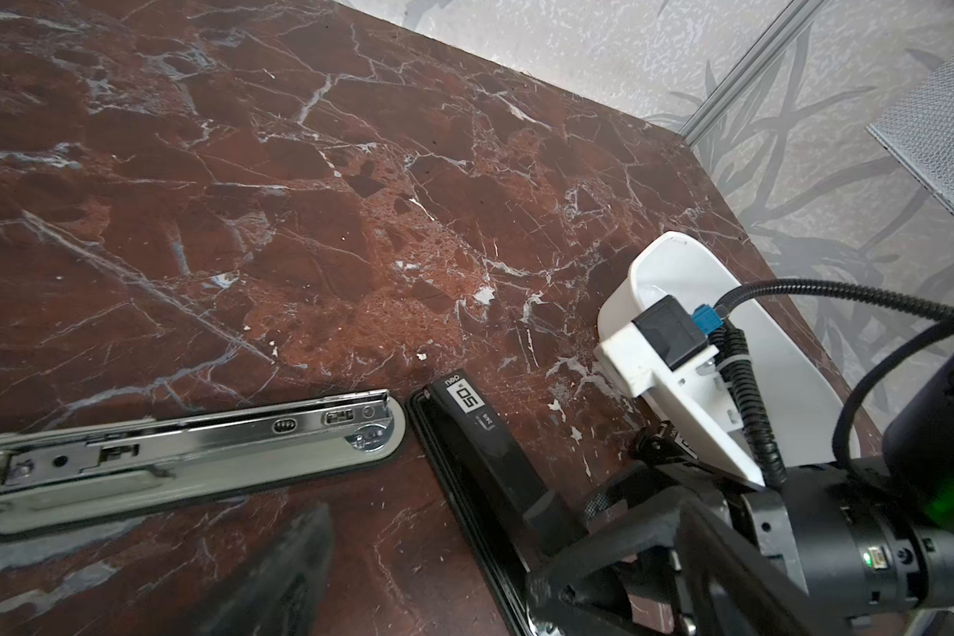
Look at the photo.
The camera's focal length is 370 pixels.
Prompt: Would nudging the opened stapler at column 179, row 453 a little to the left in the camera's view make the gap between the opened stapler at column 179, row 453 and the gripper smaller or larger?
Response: larger

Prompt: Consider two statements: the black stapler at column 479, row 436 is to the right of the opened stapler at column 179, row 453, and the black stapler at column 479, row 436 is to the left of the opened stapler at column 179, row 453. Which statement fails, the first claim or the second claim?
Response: the second claim

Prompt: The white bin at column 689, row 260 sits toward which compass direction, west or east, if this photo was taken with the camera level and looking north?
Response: east

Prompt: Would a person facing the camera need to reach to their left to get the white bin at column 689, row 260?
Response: yes

